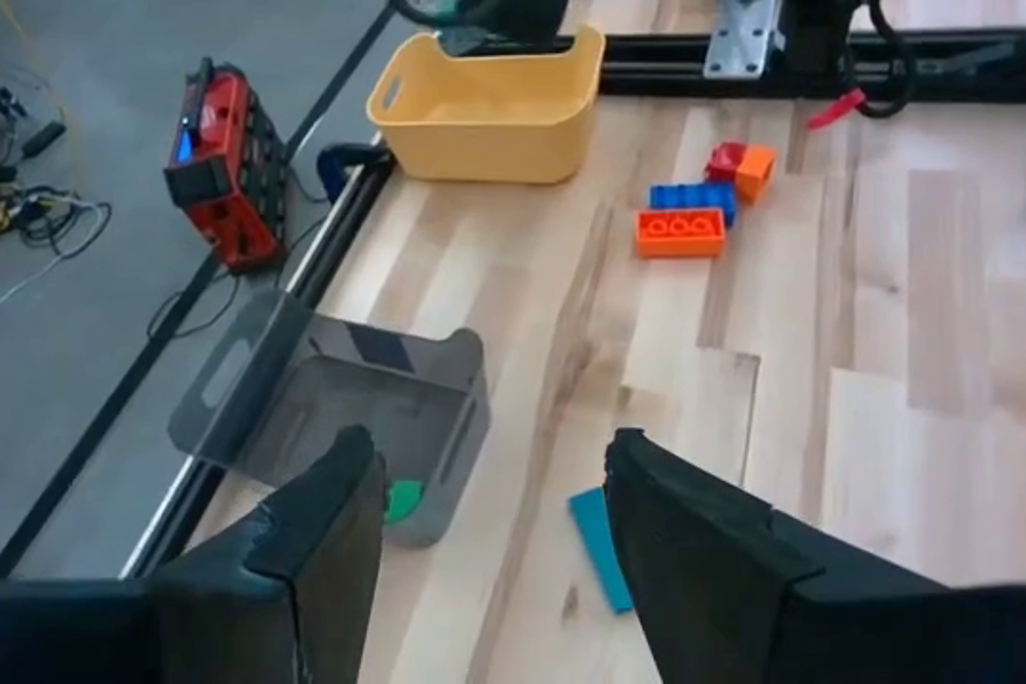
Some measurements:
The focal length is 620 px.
Q1. After turning the image a quarter turn counterclockwise, would the red block at (x=728, y=152) sit above or below the green block at (x=403, y=487)?
A1. Above.

Q2. Reading the photo as a north-up map, which of the green block at (x=403, y=487) or the orange block at (x=677, y=230) would you reach first when walking in from its southern edge?
A2. The green block.

Q3. If a vertical line is drawn on the image halfway between the green block at (x=403, y=487) and the orange block at (x=677, y=230), is the green block at (x=403, y=487) to its left or right?
A3. Left.

